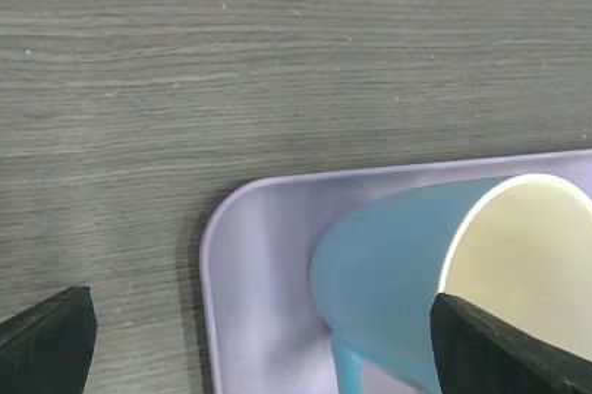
What distance along the pointing axis separates the jaws from the light blue cup at 387,280? No need to be exact.
3 centimeters
The light blue cup at 387,280 right of the gripper?
1: Yes
2: No
1
